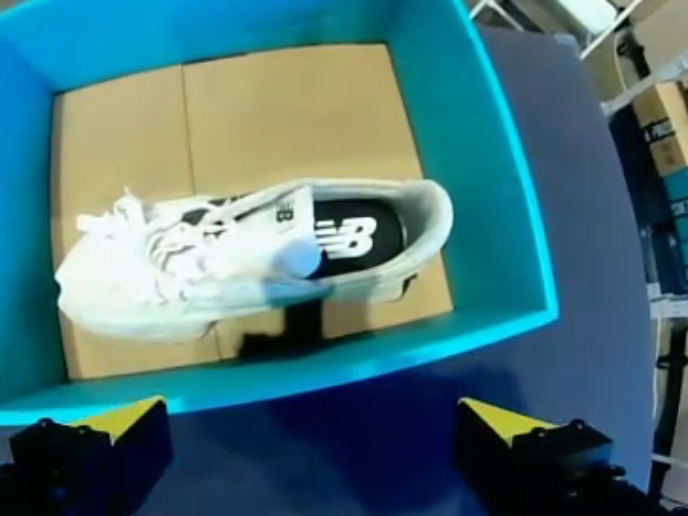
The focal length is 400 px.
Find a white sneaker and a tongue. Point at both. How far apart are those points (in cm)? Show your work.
White sneaker: pixel (163, 269), depth ≈ 23.8 cm
Tongue: pixel (273, 240), depth ≈ 22.2 cm
Offset in the image plane ≈ 7.3 cm
Depth offset = 23.8 − 22.2 = 1.6 cm
Distance = √(offset in the image plane² + depth offset²) = √(7.3² + 1.6²) = 7.5 cm
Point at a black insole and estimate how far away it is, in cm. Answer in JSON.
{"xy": [360, 231], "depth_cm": 29.1}
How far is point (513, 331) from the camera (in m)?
0.214
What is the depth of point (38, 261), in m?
0.284
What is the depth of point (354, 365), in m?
0.197
